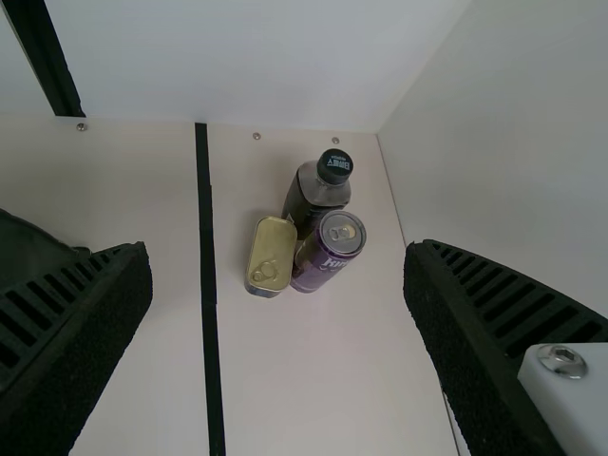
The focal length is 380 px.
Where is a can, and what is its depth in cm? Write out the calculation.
Location: (336, 241)
Edge pixels: (307, 238), (343, 266)
Size in pixels = √((343 - 307)² + (266 - 238)²) = 46 px
Real size ≈ 5.1 cm
Distance = focal length × real size / size in pixels = 380 × 5.1 / 46 = 42.1 cm
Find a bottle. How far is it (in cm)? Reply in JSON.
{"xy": [319, 190], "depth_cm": 44.7}
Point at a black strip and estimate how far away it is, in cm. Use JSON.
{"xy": [28, 16], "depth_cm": 40.5}
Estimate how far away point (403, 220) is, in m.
0.62
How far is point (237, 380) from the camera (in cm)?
45.5
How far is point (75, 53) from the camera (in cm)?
45.3
